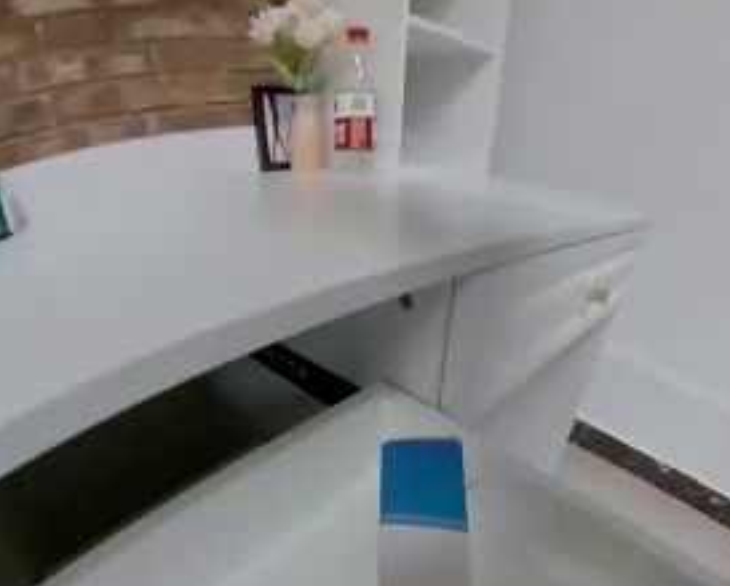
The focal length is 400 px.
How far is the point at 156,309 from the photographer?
172mm

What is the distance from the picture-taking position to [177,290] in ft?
0.63

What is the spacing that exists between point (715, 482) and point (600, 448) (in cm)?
38.5

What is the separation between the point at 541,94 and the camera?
1080mm

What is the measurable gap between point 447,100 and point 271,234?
79.4cm

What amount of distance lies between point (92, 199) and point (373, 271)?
590 millimetres

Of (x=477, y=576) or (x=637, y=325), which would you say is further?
(x=637, y=325)

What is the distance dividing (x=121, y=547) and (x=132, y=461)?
18.71 inches

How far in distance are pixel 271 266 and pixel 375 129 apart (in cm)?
55.4

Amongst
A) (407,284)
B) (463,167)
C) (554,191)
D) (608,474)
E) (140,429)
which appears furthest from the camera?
(608,474)

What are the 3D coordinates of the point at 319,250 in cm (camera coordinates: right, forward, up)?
(-2.7, 25.0, 2.5)

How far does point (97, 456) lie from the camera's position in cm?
57.2

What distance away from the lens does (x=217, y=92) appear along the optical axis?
2.613 ft

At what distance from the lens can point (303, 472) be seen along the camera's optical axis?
27.6 cm

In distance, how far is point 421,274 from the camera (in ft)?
0.76

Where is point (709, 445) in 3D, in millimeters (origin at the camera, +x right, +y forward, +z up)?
(984, 848, -359)

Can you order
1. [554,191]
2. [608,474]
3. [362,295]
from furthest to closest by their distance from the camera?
[608,474], [554,191], [362,295]

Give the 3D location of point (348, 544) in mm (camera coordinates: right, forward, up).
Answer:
(-17, 266, -188)

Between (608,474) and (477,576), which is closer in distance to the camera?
(477,576)

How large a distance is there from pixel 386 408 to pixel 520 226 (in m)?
0.20

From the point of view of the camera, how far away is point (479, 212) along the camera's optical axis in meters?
0.40

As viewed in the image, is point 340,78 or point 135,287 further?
point 340,78

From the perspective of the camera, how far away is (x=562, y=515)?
21.4 centimetres
